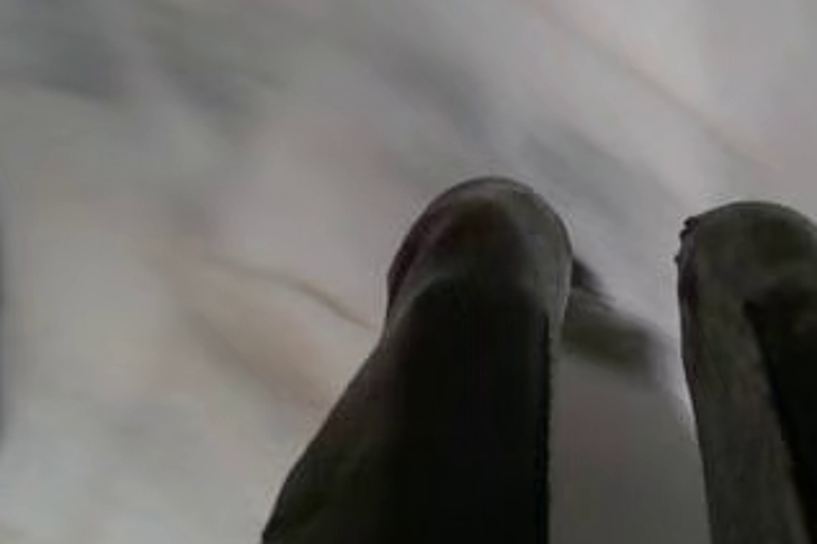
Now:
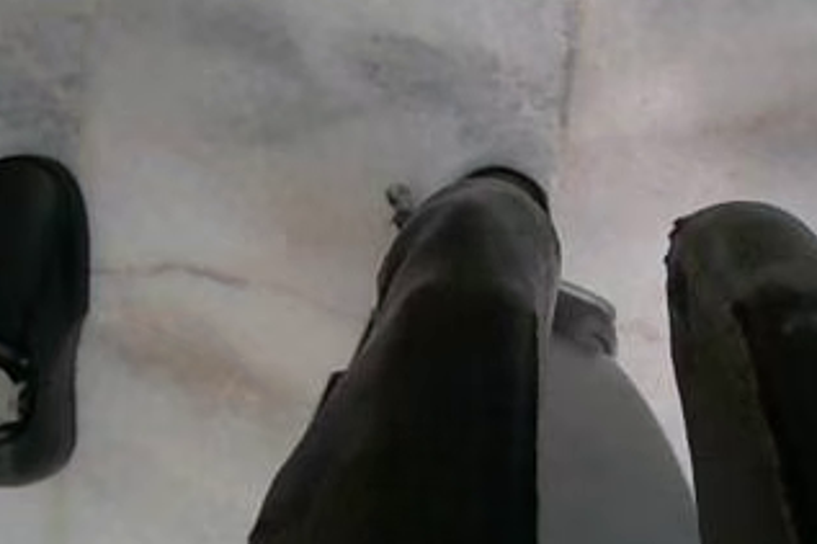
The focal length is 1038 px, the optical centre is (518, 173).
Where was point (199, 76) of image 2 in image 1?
[388, 114]
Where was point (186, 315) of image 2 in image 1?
[297, 336]
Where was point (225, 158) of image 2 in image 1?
[385, 199]
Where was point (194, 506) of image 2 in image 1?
[241, 519]
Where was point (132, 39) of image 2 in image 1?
[336, 59]
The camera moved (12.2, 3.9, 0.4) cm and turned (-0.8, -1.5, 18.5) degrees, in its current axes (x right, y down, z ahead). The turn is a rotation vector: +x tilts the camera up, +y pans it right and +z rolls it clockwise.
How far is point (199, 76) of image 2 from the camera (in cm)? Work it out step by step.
Same point in image 1: (388, 114)
Lens distortion: small
With the camera's turn undone = (388, 114) rotated by (0.8, 1.5, -18.5) degrees = (401, 140)
Shift in x = 401 - 199 = 202 px
Pixels from centre = 401 - 518 = -117 px
Depth = (focal length * move right - pixels from centre * move ahead) / shift = (1038 * 12.2 - (-117) * 0.4) / 202 = (12663.6 - (-46.8)) / 202 = 12710.4 / 202 = 62.9 cm
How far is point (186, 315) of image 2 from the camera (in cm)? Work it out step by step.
Same point in image 1: (297, 336)
Lens distortion: small
With the camera's turn undone = (297, 336) rotated by (0.8, 1.5, -18.5) degrees = (386, 378)
Shift in x = 386 - 186 = 200 px
Pixels from centre = 386 - 518 = -132 px
Depth = (focal length * move right - pixels from centre * move ahead) / shift = (1038 * 12.2 - (-132) * 0.4) / 200 = (12663.6 - (-52.8)) / 200 = 12716.4 / 200 = 63.6 cm
